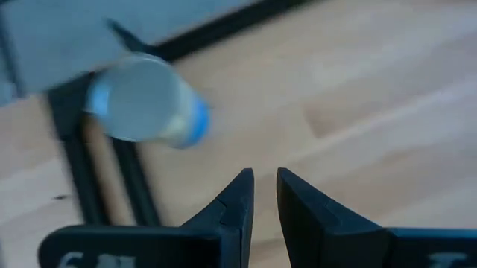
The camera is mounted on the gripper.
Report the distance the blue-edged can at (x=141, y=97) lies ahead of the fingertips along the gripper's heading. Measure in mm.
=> Roughly 85 millimeters.
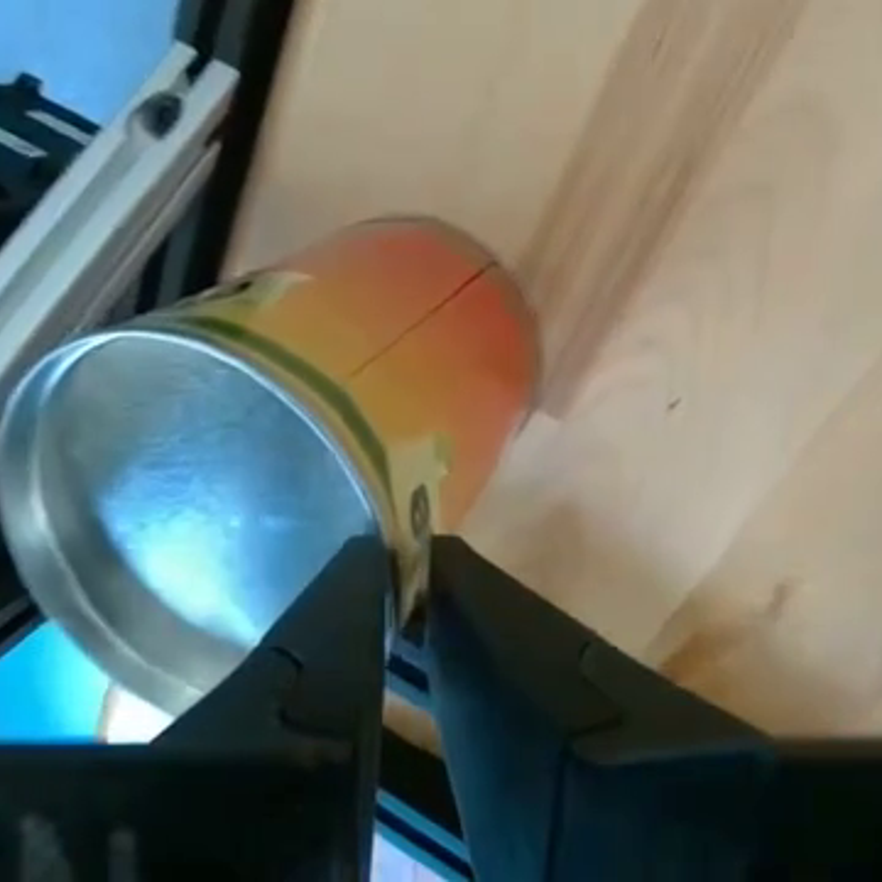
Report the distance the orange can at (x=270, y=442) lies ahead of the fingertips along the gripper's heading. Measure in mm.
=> Roughly 5 millimeters.
